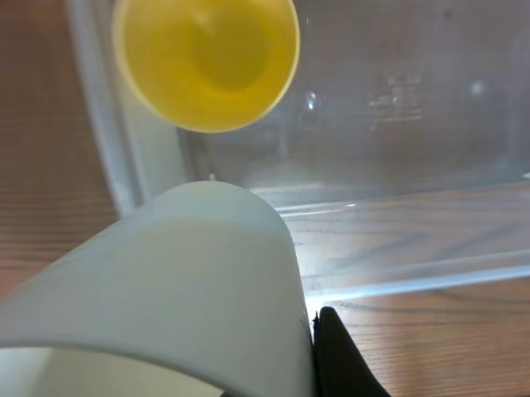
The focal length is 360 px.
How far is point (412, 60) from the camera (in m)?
0.24
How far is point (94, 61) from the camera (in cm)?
22.5
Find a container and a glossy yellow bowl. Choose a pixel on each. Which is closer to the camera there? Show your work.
Container: pixel (425, 156), depth ~ 26.6 cm
Glossy yellow bowl: pixel (207, 51), depth ~ 22.3 cm
Comparison: 22.3 < 26.6
Answer: glossy yellow bowl
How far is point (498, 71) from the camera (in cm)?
24.9
